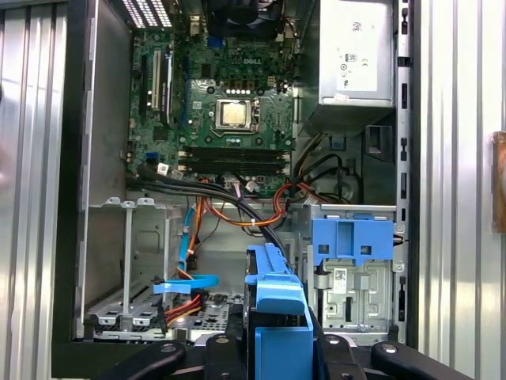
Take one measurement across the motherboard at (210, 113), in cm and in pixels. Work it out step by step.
True size ≈ 24.1 cm
Edges: (130, 110), (292, 117)
Apparent size = √((292 − 130)² + (117 − 110)²) = 162 px
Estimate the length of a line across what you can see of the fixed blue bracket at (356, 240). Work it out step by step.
True size ≈ 8.1 cm
Edges: (311, 240), (392, 240)
Apparent size = 392 − 311 = 81 px
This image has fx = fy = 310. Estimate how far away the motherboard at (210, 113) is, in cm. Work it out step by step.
Distance from the camera = focal length × true size ÷ apparent size = 310 × 24.1 ÷ 162 = 46.1 cm
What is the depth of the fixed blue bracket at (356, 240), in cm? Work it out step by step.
Distance from the camera = focal length × true size ÷ apparent size = 310 × 8.1 ÷ 81 = 31.0 cm
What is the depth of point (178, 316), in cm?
30.5
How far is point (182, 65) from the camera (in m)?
0.432
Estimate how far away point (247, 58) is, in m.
0.468
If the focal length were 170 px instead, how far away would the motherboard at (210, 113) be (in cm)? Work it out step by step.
Distance from the camera = focal length × true size ÷ apparent size = 170 × 24.1 ÷ 162 = 25.3 cm
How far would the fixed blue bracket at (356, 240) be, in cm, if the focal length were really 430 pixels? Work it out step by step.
Distance from the camera = focal length × true size ÷ apparent size = 430 × 8.1 ÷ 81 = 43.0 cm
